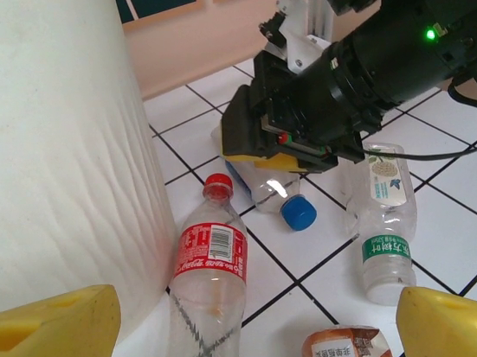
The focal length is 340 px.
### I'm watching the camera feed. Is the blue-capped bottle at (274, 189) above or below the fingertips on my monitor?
above

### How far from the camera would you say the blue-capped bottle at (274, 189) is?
approximately 36.6 cm

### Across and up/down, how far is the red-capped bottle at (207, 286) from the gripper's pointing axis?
left 3.7 cm, then down 11.7 cm

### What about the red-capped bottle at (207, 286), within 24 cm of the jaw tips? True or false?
true

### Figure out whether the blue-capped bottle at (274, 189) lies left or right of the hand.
right

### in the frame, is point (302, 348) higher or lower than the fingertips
lower

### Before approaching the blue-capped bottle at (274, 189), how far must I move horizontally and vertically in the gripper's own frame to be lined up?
right 2.1 cm, then down 10.1 cm

